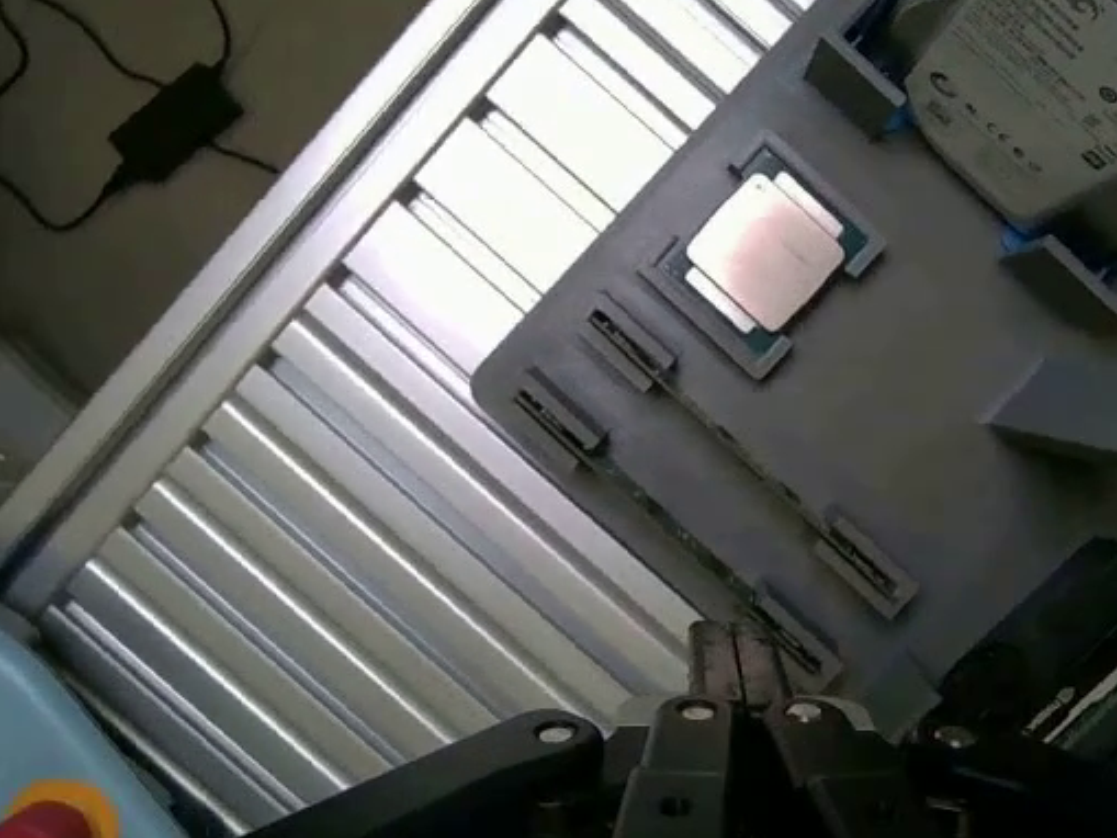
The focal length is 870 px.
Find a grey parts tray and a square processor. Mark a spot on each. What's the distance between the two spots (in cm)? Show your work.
Grey parts tray: at (806, 474), depth ≈ 30.2 cm
Square processor: at (766, 255), depth ≈ 28.6 cm
Offset in the image plane ≈ 7.6 cm
Depth offset = 30.2 - 28.6 = 1.6 cm
Total distance = √(offset in the image plane² + depth offset²) = √(7.6² + 1.6²) = 7.8 cm
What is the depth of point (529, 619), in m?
0.315
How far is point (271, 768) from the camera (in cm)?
32.1
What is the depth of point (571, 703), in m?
0.315
